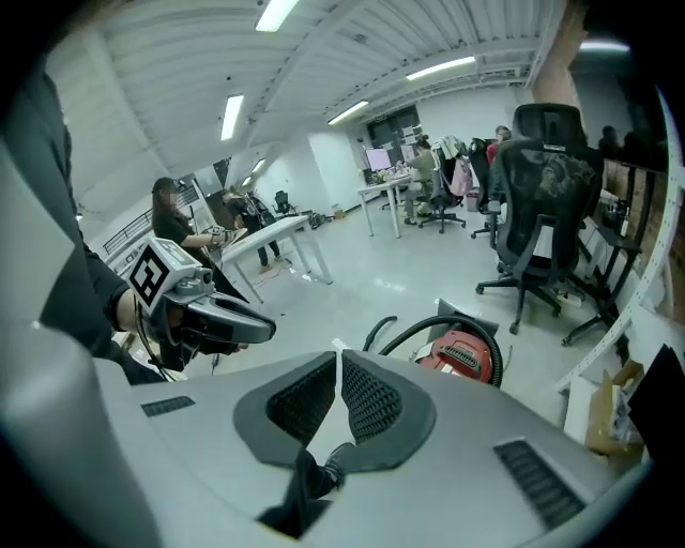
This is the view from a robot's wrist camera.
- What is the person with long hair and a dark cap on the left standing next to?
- The person is standing next to a white table.
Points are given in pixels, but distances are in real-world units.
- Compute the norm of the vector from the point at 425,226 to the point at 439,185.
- 71 cm
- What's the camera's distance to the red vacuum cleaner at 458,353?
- 38 cm
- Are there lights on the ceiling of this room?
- Yes, there are.
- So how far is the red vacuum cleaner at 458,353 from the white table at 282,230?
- 140 cm
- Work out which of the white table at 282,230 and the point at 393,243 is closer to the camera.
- the white table at 282,230
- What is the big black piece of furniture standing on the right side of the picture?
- An office chair.
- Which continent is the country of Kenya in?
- Kenya is in Africa.
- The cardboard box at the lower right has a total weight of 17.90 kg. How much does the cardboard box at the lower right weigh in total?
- The cardboard box weighs 17.90 kg.
